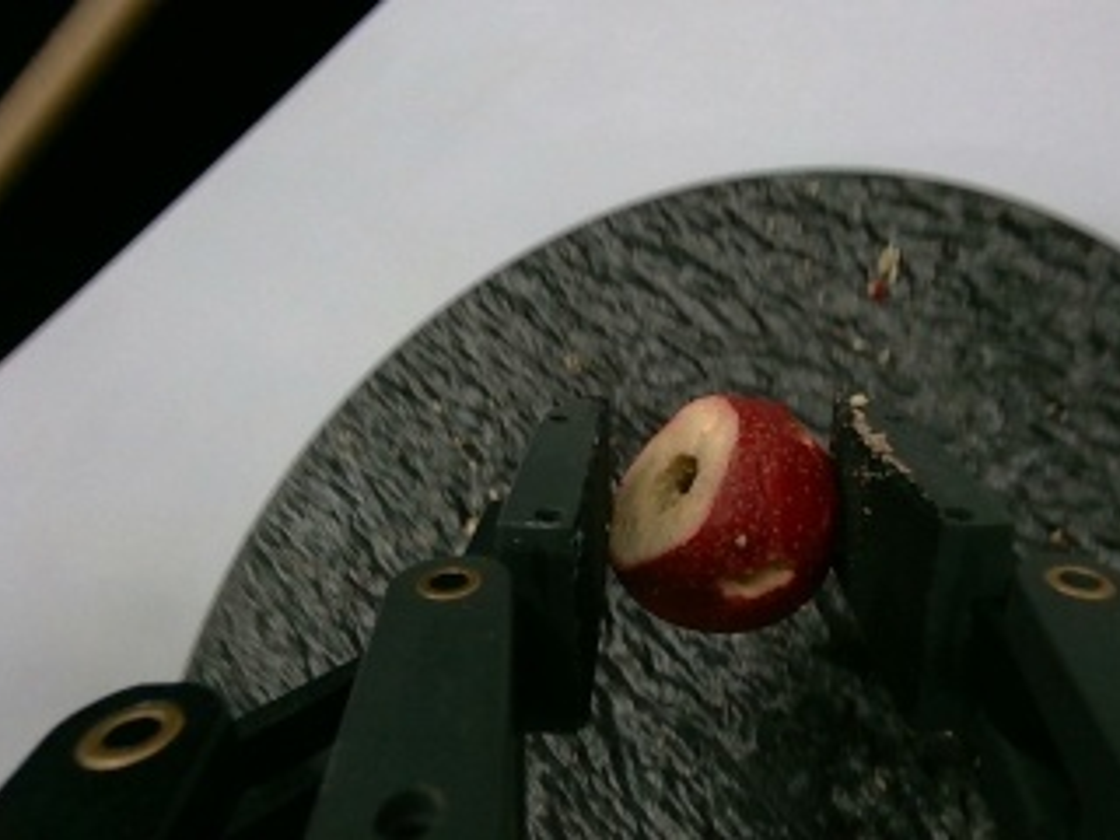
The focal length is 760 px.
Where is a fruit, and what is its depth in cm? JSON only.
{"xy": [726, 495], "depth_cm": 9.1}
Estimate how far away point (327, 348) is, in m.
0.26
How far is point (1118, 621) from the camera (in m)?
0.06
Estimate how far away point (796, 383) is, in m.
0.16
